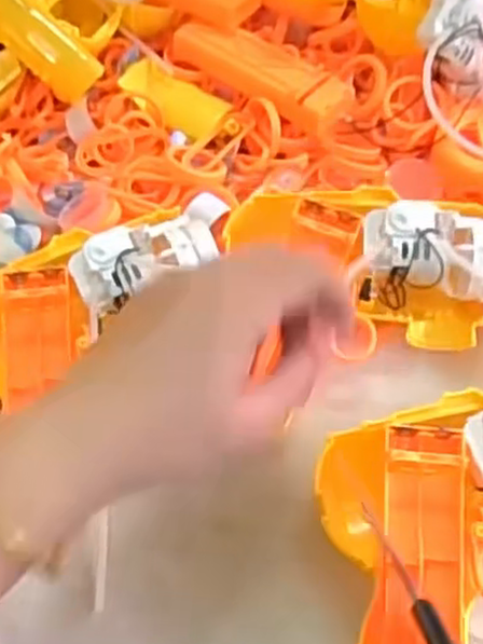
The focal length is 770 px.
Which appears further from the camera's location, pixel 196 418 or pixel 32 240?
pixel 32 240

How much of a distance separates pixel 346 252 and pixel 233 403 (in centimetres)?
13.6

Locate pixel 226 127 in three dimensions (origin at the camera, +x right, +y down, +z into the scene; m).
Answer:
(-0.009, -0.108, 0.438)

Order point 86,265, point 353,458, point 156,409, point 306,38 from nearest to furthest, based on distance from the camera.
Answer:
point 156,409
point 353,458
point 86,265
point 306,38

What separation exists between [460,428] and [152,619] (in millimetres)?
154

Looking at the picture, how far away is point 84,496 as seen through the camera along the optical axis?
0.252m

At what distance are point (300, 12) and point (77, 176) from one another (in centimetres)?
16.8

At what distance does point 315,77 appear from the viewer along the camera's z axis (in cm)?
43.0

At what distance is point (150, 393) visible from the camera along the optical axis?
10.03 inches

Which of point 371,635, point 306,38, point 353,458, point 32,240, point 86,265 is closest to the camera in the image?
point 371,635

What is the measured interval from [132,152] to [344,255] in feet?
0.486

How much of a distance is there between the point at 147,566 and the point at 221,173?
0.213m

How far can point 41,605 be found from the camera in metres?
0.318

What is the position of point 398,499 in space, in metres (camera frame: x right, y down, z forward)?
(0.065, 0.074, 0.320)

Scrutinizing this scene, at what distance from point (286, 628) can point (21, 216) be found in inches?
9.92

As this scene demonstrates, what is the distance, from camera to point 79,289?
367mm

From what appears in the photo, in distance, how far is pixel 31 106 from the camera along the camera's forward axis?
1.506 ft

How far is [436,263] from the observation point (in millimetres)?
361

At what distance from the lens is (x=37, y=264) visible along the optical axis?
375 millimetres

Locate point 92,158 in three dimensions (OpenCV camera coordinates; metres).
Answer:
(-0.085, -0.092, 0.437)

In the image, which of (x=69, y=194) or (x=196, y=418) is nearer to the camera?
(x=196, y=418)

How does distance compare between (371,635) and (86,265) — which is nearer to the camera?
(371,635)

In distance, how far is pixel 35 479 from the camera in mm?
243
